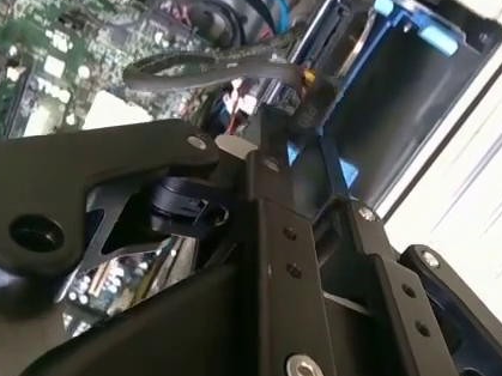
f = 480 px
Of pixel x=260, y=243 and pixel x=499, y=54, pixel x=260, y=243 is higher.
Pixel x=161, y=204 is 26.3 centimeters above the table.
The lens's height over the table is 35.2 centimeters.
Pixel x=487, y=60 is 15.6 centimeters above the table.
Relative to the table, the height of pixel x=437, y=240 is 0.0 centimeters.
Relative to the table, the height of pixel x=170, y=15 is 1.5 centimeters.
